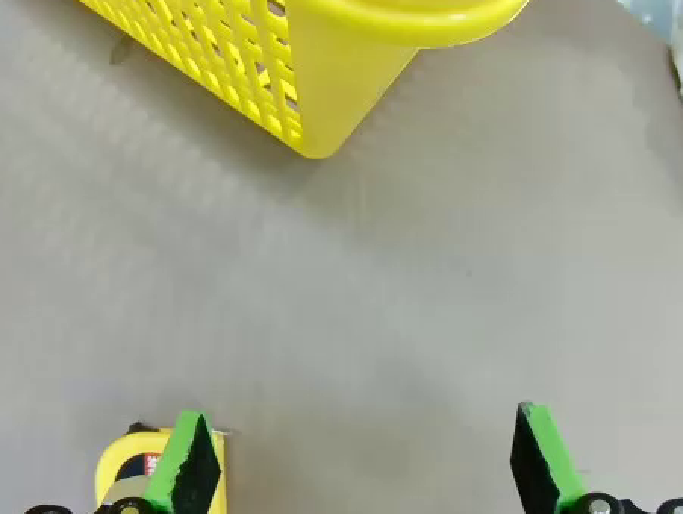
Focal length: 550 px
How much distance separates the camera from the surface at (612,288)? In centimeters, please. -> It's 27.2 cm away.
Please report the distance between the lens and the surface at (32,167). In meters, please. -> Estimated at 0.252 m.
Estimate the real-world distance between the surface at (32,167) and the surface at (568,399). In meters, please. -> Best guess: 0.300 m.
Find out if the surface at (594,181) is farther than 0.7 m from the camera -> No.
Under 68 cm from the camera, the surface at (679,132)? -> Yes.
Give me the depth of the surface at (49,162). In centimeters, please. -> Its depth is about 25.3 cm.
